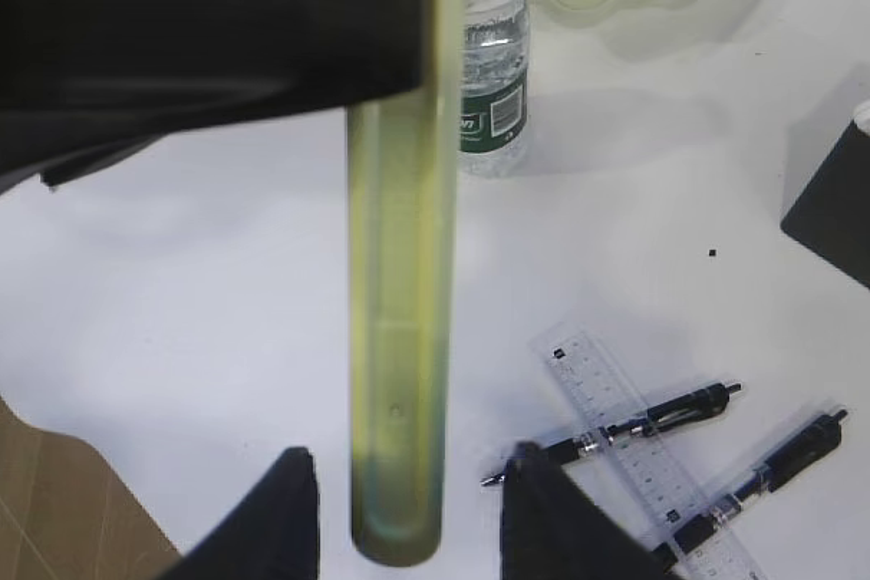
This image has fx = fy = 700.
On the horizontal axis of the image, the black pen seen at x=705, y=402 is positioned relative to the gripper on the right.
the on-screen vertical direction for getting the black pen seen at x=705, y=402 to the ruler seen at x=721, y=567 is down
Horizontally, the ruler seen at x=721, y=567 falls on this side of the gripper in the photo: right
